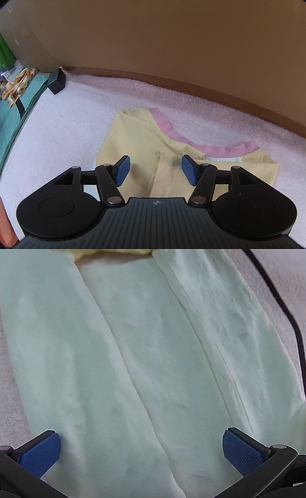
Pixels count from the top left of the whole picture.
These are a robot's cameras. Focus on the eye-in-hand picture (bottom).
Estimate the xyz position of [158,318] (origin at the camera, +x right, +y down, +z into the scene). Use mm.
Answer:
(4, -40, 185)

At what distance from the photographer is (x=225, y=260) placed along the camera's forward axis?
218 millimetres

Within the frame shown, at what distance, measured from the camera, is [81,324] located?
168 mm

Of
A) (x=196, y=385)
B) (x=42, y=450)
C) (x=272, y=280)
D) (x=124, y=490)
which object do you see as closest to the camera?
(x=42, y=450)

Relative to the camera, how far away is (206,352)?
0.183 m

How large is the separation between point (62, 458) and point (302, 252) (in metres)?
0.341

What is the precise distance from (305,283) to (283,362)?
12.1cm

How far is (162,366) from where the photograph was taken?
0.572ft

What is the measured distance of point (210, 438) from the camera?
166mm

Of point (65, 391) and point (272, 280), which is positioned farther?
point (272, 280)

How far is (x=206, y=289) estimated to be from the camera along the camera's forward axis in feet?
0.661

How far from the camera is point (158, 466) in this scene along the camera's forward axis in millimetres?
152

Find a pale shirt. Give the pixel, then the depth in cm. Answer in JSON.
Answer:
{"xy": [131, 349], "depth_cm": 17.3}

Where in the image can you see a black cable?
(271, 289)

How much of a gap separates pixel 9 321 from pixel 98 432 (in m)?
0.103

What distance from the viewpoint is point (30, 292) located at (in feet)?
0.568

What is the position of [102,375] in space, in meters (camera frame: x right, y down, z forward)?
(-0.032, 0.001, 0.161)

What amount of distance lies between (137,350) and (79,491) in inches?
3.90

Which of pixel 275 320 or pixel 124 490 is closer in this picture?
pixel 124 490
